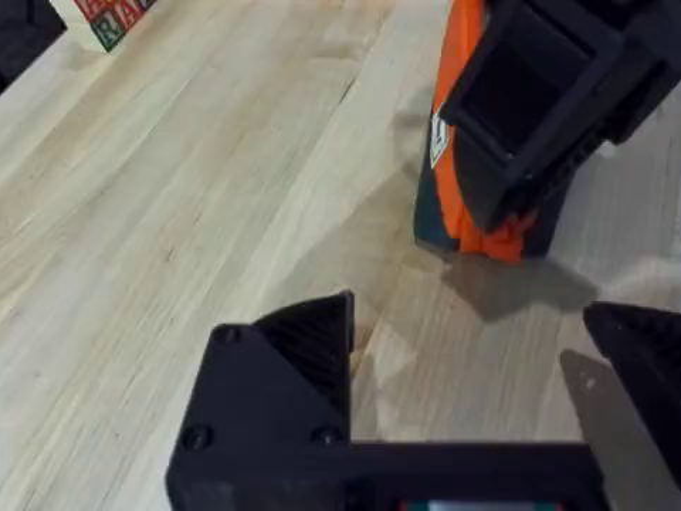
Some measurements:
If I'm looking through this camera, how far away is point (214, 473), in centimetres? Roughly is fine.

12 cm.

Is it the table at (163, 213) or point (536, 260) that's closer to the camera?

Point (536, 260).

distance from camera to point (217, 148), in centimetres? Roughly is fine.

38 cm.

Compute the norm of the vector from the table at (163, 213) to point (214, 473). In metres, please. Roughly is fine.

0.27 m.

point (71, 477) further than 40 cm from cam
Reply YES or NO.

NO.

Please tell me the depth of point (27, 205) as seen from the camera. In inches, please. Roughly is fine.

15 in.

